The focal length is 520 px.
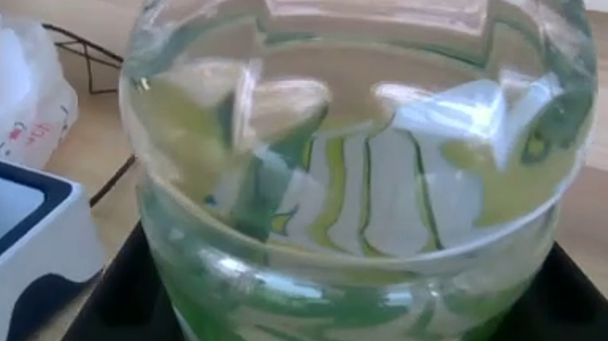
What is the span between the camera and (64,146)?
0.502 metres

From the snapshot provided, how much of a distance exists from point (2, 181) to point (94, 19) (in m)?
0.410

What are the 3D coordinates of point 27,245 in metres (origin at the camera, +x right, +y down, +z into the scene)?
(-0.148, 0.040, 0.276)

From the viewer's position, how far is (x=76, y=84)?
61.5cm

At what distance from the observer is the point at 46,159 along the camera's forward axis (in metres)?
0.457

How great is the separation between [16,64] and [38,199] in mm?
208

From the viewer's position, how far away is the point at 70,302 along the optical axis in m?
0.320

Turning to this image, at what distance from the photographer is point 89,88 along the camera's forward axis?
61.3 cm

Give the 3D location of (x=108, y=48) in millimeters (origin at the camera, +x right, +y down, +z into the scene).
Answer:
(-254, -160, 680)

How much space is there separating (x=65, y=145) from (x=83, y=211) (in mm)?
223

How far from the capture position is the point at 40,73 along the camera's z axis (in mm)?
462

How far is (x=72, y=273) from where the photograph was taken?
310mm

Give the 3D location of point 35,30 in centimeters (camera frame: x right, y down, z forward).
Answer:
(-25.1, -13.1, 48.7)

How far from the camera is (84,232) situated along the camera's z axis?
1.036 ft

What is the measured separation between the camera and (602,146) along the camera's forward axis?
467mm
